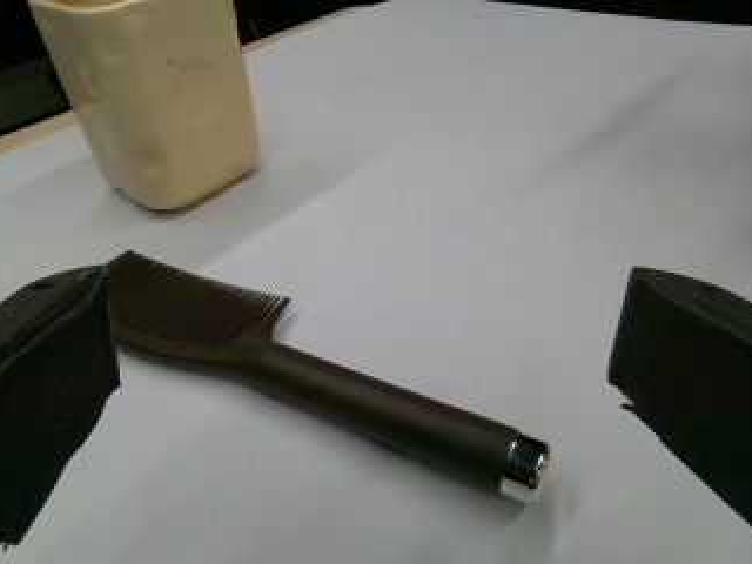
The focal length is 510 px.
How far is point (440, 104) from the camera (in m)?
0.373
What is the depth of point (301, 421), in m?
0.181
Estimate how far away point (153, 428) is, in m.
0.184
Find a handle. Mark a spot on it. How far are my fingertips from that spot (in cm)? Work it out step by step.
Where the fingertips would meet: at (372, 291), depth ≈ 11.2 cm
Handle: at (452, 440), depth ≈ 15.1 cm
Ahead = object depth - fingertip depth = 15.1 - 11.2 = 3.9 cm
Right of the fingertips ≈ 2.7 cm
Down from the fingertips ≈ 4.5 cm
Straight-line distance = √(ahead² + right² + down²) = √(3.9² + 2.7² + 4.5²) = 6.5 cm
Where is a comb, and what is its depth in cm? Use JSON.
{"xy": [193, 320], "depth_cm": 21.6}
